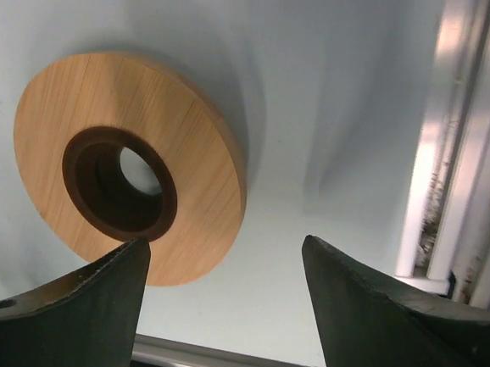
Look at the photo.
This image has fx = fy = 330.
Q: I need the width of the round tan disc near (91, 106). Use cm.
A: 12.0 centimetres
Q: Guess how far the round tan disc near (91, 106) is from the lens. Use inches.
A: 5.7 inches
